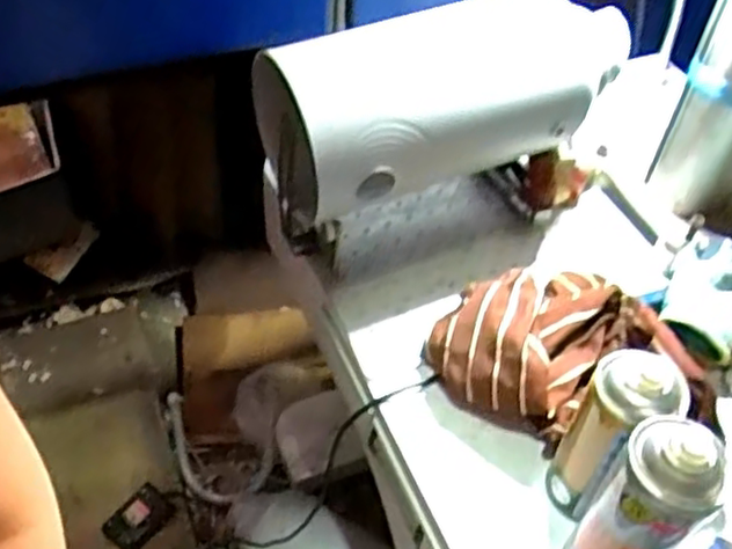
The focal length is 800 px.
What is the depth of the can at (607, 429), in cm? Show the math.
Edges: (547, 495), (679, 368)
Physical size ~ 14.1 cm
Size in pixels = sqrt((679 - 547)**2 + (495 - 368)**2) = 183 px
Distance from the camera = focal length * physical size / size in pixels = 800 * 14.1 / 183 = 61.6 cm
